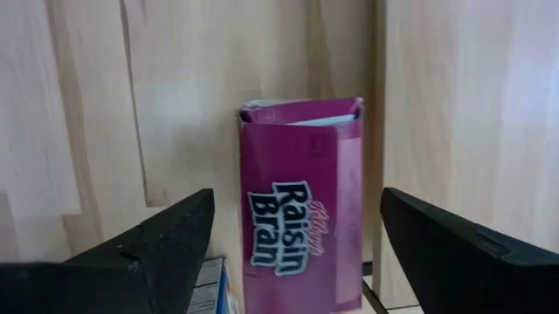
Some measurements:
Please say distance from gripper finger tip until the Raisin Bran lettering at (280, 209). My estimate: 2.7 centimetres.
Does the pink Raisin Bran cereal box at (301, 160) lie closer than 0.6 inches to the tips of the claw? No.
